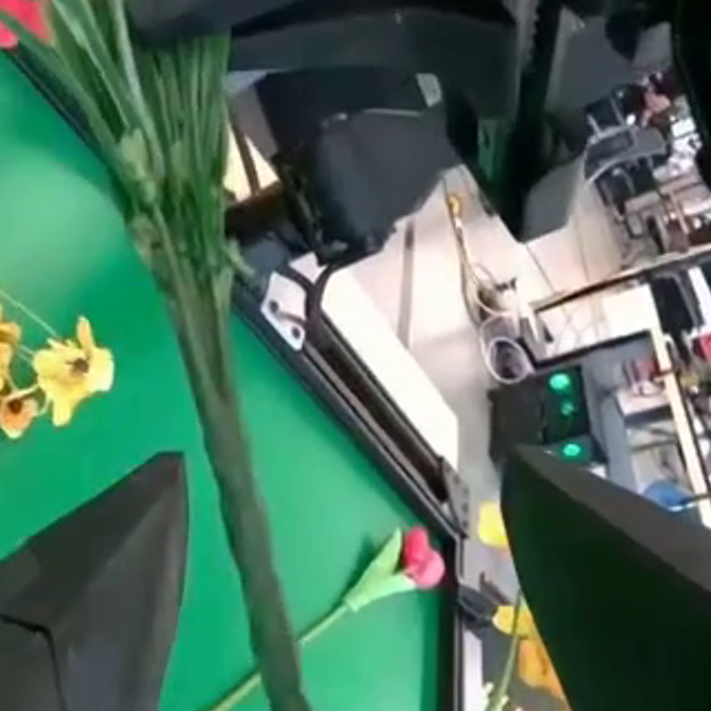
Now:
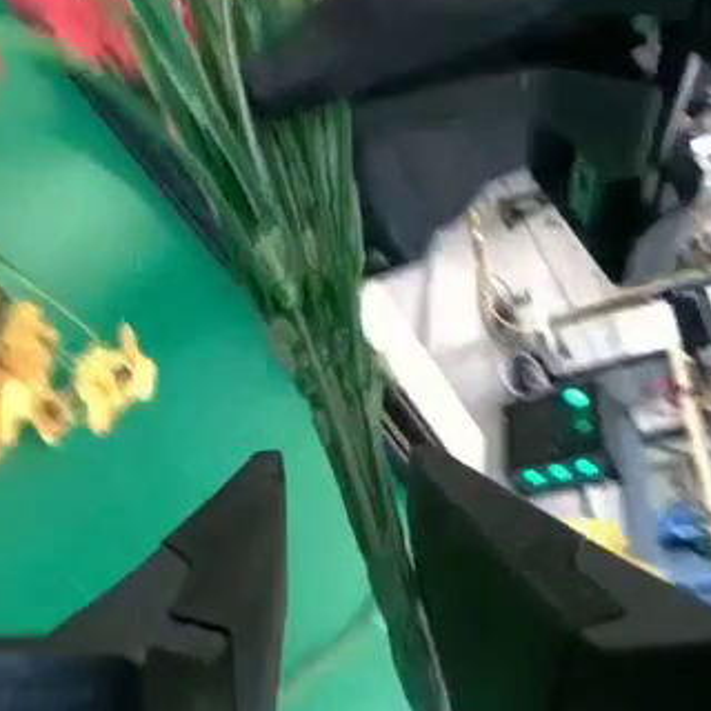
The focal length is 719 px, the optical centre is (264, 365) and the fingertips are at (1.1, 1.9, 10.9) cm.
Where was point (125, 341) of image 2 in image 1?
[81, 334]
